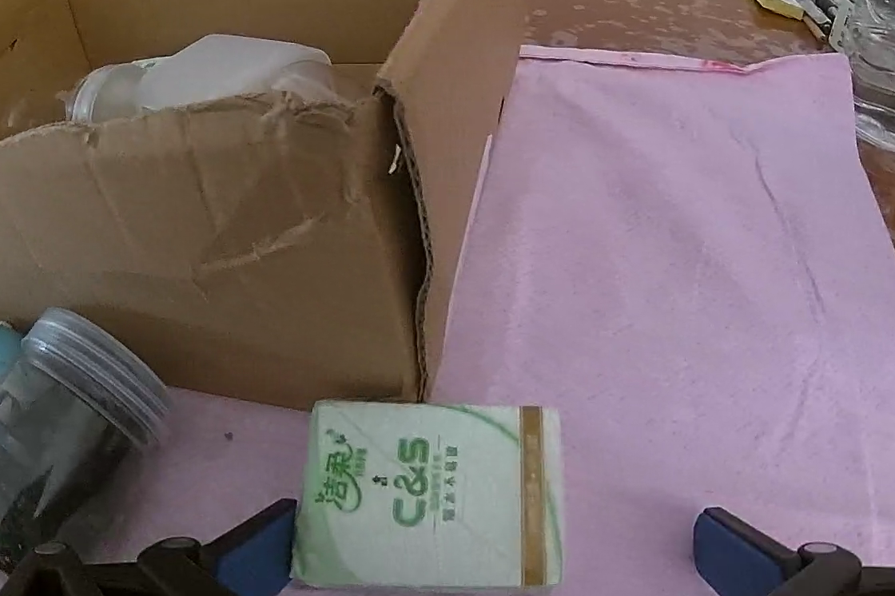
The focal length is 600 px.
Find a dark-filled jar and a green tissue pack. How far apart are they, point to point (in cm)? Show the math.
Dark-filled jar: at (52, 431), depth ≈ 12.0 cm
Green tissue pack: at (433, 500), depth ≈ 12.4 cm
Offset across the image ≈ 10.2 cm
Depth offset = 12.4 - 12.0 = 0.4 cm
Distance = √(offset across the image² + depth offset²) = √(10.2² + 0.4²) = 10.2 cm
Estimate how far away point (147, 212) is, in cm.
9.9
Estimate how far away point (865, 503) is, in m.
0.152
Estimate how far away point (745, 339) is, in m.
0.186
